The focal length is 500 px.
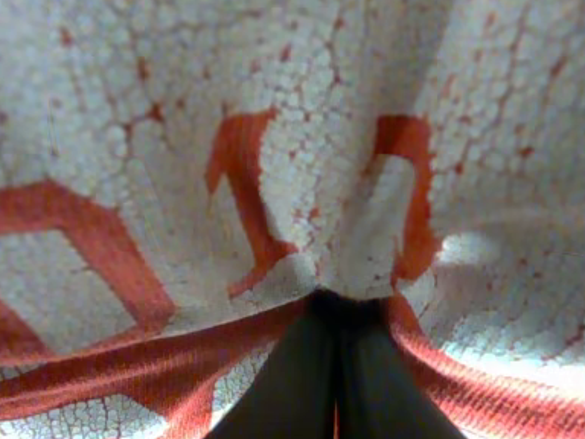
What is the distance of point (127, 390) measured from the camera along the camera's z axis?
10.9 centimetres

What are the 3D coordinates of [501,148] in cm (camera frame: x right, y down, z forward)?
(2.8, -0.9, 6.4)

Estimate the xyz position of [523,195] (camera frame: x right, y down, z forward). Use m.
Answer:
(0.032, -0.003, 0.067)

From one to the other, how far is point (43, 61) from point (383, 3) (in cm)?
4.3

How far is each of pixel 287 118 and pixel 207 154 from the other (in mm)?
13

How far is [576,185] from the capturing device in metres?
0.06

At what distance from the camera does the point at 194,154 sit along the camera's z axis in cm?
7.3

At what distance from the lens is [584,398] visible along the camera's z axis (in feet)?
0.28

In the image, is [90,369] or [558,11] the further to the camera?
[90,369]

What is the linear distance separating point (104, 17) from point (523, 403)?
0.09m

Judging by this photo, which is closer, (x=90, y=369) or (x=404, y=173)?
(x=404, y=173)

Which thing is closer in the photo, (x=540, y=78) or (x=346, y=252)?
(x=540, y=78)

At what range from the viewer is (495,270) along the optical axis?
7.5cm

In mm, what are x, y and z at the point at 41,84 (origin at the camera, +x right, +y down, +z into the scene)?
(-32, -17, 67)

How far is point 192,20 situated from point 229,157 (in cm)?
2.0

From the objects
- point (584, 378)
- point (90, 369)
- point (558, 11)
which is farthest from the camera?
point (90, 369)

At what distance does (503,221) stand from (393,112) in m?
0.02

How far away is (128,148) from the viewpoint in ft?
0.23

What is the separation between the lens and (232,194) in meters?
0.08

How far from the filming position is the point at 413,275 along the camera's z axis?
0.08 metres

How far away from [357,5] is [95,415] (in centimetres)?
10.1

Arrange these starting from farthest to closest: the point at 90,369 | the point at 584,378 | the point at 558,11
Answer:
the point at 90,369
the point at 584,378
the point at 558,11

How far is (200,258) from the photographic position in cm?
8.3
